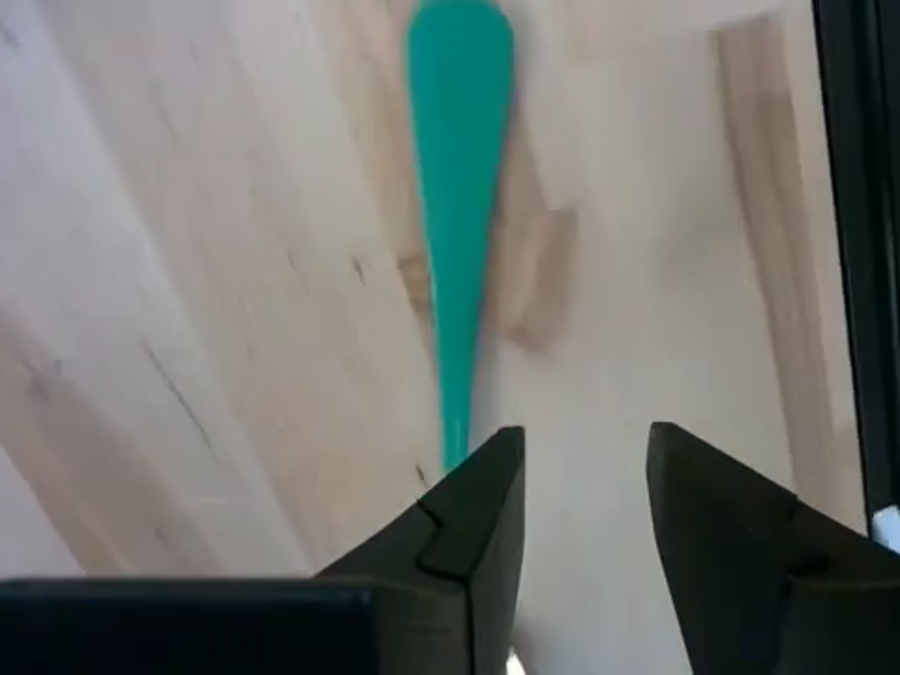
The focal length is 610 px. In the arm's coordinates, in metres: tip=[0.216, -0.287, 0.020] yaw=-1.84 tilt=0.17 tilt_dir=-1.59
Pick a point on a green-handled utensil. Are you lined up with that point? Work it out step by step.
Green-handled utensil: pixel (460, 34)
Spot straight below the gripper: (555, 386)
Gap right in the picture ~ -0.019 m
Gap up in the picture ~ 0.073 m
Picture right, in the arm's axes = (cos(yaw), sin(yaw)) = (cos(-1.84), sin(-1.84)) = (-0.266, -0.964)
Picture up, in the arm's axes = (-sin(yaw), cos(yaw)) = (0.964, -0.266)
Move = gap right * picture right + gap up * picture up = -0.019 * (-0.266, -0.964) + 0.073 * (0.964, -0.266) = (0.075, -0.001) m
Goal = tip + move = (0.216, -0.287) + (0.075, -0.001) = (0.291, -0.288) m
Distance to move = sqrt(0.075**2 + (-0.001)**2) = 0.075 m
Lined up (within 0.02 m)? 0.075 >= 0.02, so no
